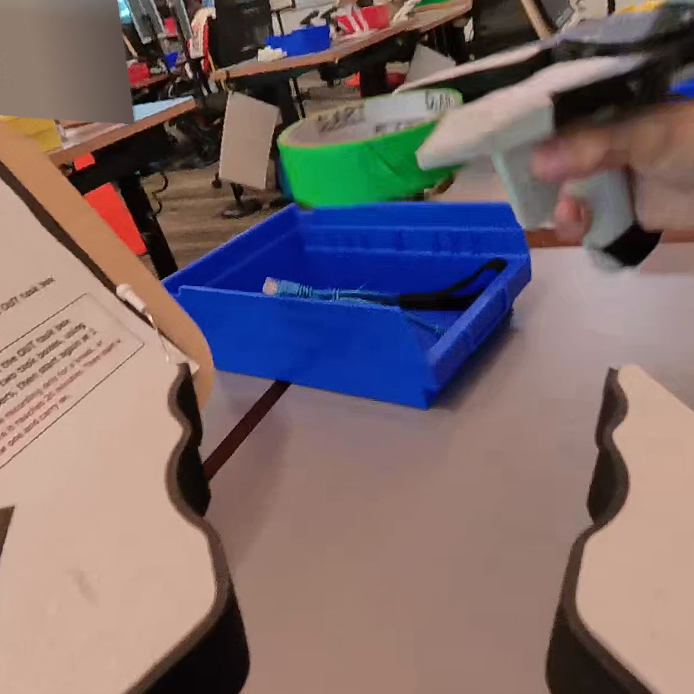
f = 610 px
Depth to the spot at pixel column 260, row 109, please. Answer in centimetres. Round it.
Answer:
352 cm or so.
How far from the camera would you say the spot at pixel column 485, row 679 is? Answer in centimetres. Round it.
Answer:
29 cm.
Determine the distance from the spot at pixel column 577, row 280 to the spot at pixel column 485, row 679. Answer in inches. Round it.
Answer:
My estimate is 18 in.
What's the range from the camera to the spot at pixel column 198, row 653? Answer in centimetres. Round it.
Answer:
The depth is 7 cm.
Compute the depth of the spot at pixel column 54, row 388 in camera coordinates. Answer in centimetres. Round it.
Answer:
36 cm, roughly.
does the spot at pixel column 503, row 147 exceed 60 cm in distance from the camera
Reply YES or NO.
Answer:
NO.
